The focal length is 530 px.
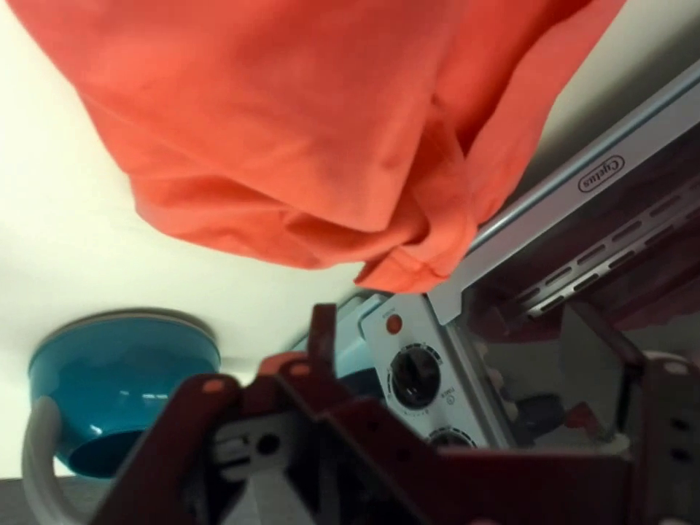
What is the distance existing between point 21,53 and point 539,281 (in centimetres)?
33.0

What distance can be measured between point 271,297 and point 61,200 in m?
0.155

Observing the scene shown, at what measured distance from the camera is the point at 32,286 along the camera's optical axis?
299 mm

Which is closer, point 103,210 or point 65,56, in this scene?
point 65,56

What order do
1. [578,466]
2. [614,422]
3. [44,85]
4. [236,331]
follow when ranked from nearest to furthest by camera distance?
[578,466] → [614,422] → [44,85] → [236,331]

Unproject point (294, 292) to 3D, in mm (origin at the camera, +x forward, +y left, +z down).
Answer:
(381, 39, 21)

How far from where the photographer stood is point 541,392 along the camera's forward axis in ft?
1.041

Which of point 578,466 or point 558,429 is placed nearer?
point 578,466

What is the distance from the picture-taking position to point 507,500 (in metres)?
0.083

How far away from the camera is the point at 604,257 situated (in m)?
0.366

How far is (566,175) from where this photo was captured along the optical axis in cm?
30.2

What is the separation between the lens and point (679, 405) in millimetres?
100

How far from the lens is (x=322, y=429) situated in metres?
0.098

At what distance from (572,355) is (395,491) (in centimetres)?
9.8

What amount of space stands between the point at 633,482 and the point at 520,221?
0.248m

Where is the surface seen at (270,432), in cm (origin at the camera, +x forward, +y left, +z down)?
(11.5, 1.7, 3.7)

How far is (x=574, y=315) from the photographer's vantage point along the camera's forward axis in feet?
0.509
